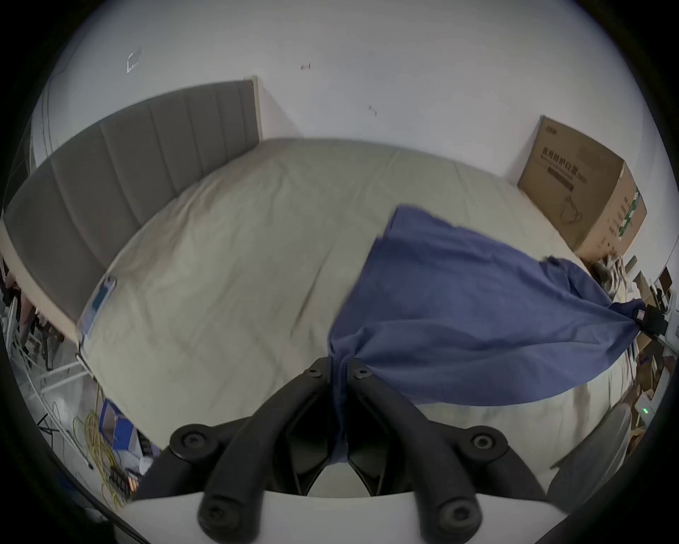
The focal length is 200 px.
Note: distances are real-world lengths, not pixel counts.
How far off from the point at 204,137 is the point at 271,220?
527mm

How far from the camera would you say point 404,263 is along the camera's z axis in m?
0.30

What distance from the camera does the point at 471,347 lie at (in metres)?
0.20

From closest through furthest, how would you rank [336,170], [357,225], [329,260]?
1. [329,260]
2. [357,225]
3. [336,170]

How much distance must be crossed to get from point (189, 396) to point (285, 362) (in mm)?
131

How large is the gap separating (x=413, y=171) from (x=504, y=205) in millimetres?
352

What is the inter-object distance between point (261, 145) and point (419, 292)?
37.85 inches

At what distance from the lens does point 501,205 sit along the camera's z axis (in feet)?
1.72

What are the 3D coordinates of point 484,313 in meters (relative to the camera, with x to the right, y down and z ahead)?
(0.208, 0.059, 0.237)

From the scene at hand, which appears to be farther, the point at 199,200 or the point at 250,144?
the point at 250,144

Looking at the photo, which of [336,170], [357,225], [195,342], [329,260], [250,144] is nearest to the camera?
[195,342]

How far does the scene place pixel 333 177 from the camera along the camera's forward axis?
1.685 feet

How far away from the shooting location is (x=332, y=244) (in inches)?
13.08

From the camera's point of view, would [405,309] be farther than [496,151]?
No

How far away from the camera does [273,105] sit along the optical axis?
0.76 meters

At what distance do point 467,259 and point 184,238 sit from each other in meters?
0.55

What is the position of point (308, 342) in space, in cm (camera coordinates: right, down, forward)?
(-3.7, 8.1, 22.3)

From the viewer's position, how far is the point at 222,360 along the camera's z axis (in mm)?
198

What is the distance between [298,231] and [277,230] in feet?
0.13

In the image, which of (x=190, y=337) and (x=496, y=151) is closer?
(x=190, y=337)

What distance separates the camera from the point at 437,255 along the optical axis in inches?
12.22

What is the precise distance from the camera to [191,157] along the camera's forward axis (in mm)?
476

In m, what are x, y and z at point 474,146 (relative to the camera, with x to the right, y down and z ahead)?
(0.689, -0.649, 0.747)
